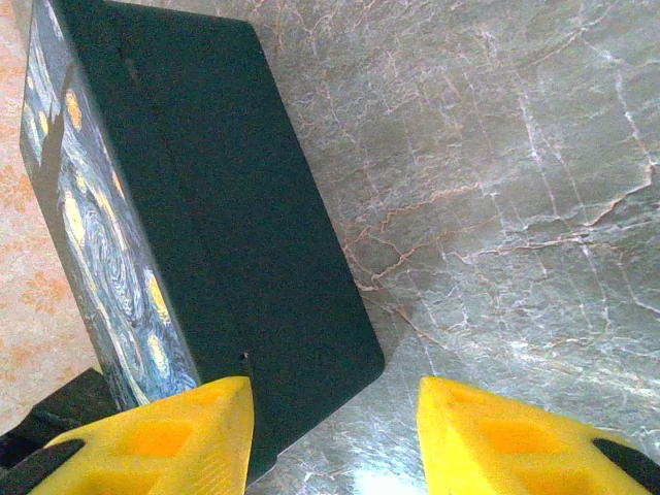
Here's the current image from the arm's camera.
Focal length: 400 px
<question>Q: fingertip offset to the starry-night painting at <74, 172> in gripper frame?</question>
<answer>Left by 9.8 cm, up by 3.1 cm, forward by 7.9 cm.</answer>
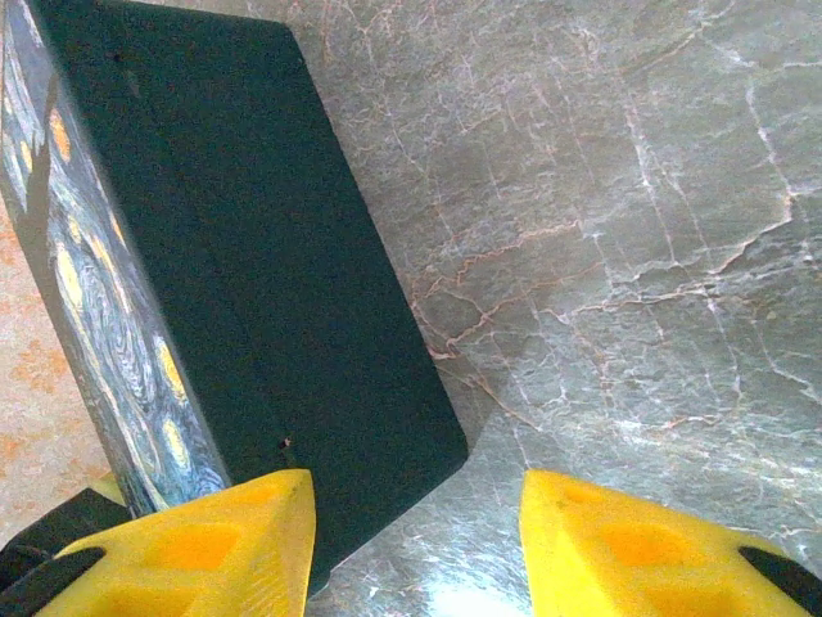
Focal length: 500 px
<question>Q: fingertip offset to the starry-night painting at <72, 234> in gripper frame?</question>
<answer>Left by 10.3 cm, up by 2.6 cm, forward by 7.4 cm.</answer>
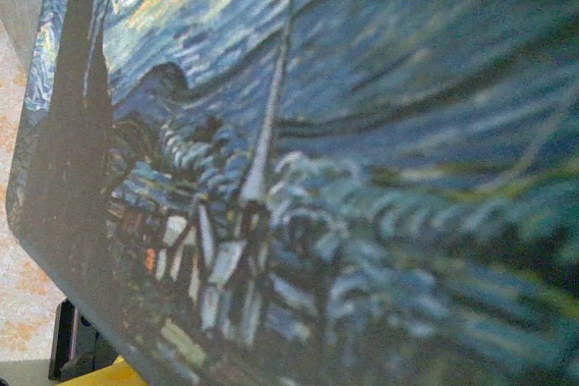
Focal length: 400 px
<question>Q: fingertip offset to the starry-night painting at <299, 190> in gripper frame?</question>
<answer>Right by 0.5 cm, up by 5.2 cm, back by 1.7 cm.</answer>
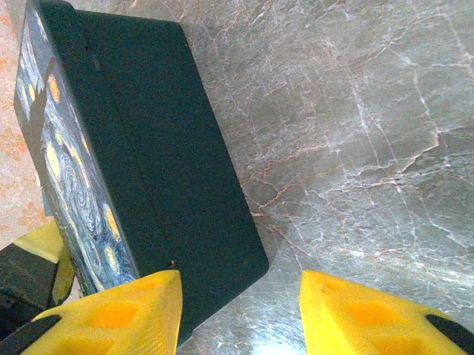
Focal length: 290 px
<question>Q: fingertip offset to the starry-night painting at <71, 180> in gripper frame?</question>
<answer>Left by 9.0 cm, up by 0.3 cm, forward by 6.8 cm.</answer>
